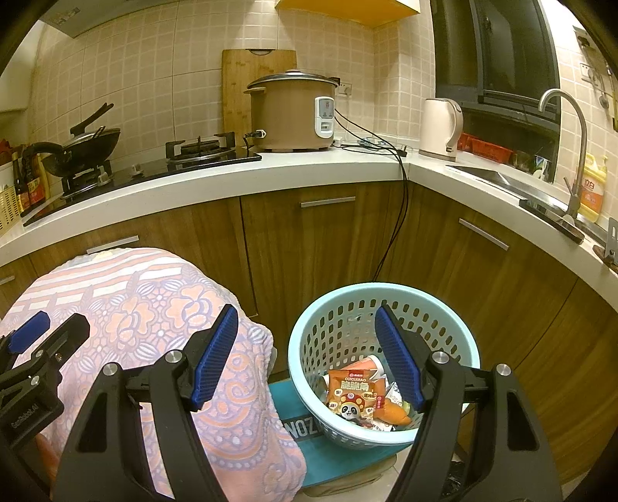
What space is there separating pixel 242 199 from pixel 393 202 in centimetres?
39.8

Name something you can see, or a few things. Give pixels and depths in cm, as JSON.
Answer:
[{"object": "light blue perforated basket", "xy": [443, 309], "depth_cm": 33.0}, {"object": "rice cooker", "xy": [293, 112], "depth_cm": 55.2}, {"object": "white counter", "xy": [270, 170], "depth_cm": 44.0}, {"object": "floral orange-and-purple cloth", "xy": [154, 309], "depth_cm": 25.4}, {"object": "panda", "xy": [353, 393], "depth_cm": 33.3}, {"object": "paper cup", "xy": [368, 363], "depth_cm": 41.3}]

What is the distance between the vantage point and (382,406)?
0.317 meters

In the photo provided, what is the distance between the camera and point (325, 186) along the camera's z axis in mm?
518

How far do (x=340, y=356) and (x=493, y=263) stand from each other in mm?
382

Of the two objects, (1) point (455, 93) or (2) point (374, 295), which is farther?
(1) point (455, 93)

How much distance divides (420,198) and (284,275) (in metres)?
0.408

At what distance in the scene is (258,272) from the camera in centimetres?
56.2

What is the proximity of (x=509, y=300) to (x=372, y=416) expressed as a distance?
0.368 meters

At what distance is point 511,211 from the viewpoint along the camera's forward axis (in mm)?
328

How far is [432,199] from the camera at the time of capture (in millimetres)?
533

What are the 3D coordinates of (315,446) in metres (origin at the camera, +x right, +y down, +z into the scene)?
(0.014, 0.367, 0.339)

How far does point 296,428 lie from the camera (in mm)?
376

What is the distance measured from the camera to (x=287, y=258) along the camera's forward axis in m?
0.578

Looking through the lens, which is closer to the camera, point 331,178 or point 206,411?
point 206,411

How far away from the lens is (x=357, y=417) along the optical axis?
0.315 meters

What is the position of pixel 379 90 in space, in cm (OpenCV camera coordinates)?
(35.1, -80.1, 94.8)

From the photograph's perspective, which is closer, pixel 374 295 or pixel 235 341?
pixel 235 341
